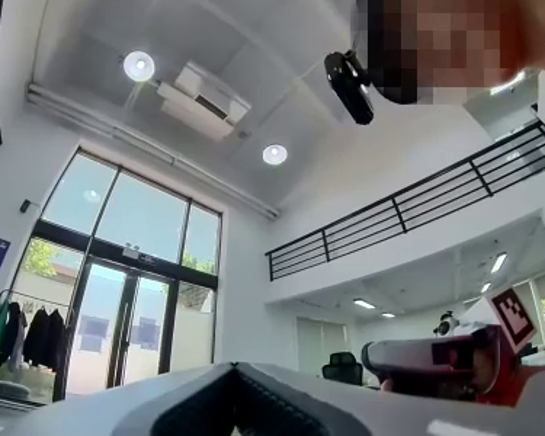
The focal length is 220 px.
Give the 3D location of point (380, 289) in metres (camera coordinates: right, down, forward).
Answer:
(2.666, 1.658, 4.994)

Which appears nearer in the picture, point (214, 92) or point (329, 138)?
point (214, 92)

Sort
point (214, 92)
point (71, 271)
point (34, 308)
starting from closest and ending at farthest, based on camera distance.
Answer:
1. point (34, 308)
2. point (71, 271)
3. point (214, 92)

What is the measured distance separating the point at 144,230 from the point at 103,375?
267.2 centimetres

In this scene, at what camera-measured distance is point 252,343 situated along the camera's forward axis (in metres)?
4.095

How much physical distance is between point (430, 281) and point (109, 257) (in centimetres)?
671.9

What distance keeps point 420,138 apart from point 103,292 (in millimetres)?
6536

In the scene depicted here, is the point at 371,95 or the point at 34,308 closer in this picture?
the point at 34,308

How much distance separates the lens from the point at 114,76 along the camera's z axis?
11.618ft

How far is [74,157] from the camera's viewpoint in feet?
10.489

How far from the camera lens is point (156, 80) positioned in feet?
11.237

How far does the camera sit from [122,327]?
103.33 inches

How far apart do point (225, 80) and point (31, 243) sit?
15.675 ft

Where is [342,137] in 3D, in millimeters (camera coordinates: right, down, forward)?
(1808, -2092, 5639)

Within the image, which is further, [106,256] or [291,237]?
[291,237]

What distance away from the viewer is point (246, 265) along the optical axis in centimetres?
499.7

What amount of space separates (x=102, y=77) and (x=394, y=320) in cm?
1063.4

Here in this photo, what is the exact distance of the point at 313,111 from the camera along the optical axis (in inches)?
207.31

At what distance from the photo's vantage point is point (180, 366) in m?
3.005

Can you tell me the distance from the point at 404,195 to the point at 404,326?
5113 millimetres

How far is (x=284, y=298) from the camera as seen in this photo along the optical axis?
15.425 ft

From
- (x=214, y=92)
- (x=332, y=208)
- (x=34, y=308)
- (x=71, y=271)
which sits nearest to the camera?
(x=34, y=308)

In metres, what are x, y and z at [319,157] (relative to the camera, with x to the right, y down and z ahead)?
(1.250, -1.619, 5.940)
